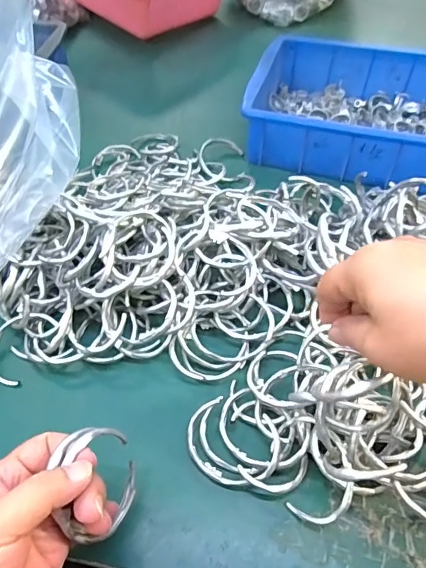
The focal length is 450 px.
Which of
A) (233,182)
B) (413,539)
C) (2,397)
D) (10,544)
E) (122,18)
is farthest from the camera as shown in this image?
(122,18)

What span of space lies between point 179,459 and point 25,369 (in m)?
0.15

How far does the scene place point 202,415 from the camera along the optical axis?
0.34 metres

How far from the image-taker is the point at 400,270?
0.21 meters

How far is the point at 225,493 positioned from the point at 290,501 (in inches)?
1.76

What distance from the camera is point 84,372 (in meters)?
0.38

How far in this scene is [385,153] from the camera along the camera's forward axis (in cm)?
47.2

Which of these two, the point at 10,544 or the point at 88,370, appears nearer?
the point at 10,544

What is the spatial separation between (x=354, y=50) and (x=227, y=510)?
0.52 m

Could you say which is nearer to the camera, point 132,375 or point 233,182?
point 132,375

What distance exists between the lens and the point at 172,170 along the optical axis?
19.84 inches

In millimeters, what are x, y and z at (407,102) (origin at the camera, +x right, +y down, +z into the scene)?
(229, -215, 554)

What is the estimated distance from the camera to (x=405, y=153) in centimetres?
46.4

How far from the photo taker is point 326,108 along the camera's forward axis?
1.834ft

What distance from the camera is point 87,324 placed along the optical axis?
0.39 m

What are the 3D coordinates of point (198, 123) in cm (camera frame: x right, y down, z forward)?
(-2.0, -20.6, 58.3)

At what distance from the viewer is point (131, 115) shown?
61.1 centimetres

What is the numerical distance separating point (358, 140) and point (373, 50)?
157 mm

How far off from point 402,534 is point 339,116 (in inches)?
16.11

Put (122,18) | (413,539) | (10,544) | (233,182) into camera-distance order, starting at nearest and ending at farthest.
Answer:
(10,544) → (413,539) → (233,182) → (122,18)

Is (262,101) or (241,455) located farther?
(262,101)

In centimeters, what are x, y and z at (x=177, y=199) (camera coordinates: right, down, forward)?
(-3.3, -7.7, 41.3)

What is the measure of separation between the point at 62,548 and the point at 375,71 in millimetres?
587
